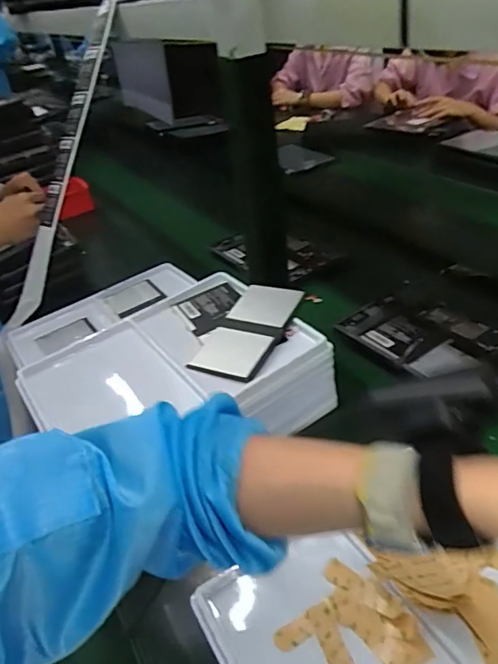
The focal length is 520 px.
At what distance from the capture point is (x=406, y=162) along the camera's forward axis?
1417mm

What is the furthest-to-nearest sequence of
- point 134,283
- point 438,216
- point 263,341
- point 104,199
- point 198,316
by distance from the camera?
point 104,199
point 438,216
point 134,283
point 198,316
point 263,341

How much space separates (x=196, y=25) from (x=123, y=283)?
0.459m

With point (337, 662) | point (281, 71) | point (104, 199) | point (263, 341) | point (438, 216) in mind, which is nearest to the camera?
point (337, 662)

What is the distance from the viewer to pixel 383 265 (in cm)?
94.5

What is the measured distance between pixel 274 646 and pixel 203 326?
38.1 centimetres

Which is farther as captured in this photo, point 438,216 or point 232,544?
point 438,216

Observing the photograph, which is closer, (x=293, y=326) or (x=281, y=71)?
(x=293, y=326)

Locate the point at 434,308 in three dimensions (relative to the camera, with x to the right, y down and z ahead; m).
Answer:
(0.283, -0.037, 0.798)

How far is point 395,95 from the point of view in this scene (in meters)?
1.660

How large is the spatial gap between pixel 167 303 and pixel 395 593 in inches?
18.54

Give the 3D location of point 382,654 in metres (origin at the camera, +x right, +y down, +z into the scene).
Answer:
(0.113, 0.273, 0.442)

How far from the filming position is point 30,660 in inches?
12.79

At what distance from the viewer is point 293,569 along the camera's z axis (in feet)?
1.653

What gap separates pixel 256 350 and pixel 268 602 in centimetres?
27.2

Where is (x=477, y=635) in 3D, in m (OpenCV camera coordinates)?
(0.192, 0.254, 0.438)

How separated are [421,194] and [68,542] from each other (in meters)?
1.322

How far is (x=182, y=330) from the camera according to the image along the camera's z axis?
69.9 centimetres

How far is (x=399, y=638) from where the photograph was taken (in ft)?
1.467

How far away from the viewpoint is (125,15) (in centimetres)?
93.3

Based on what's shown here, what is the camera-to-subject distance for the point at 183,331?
69.8 cm

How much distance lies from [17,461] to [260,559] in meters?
0.162
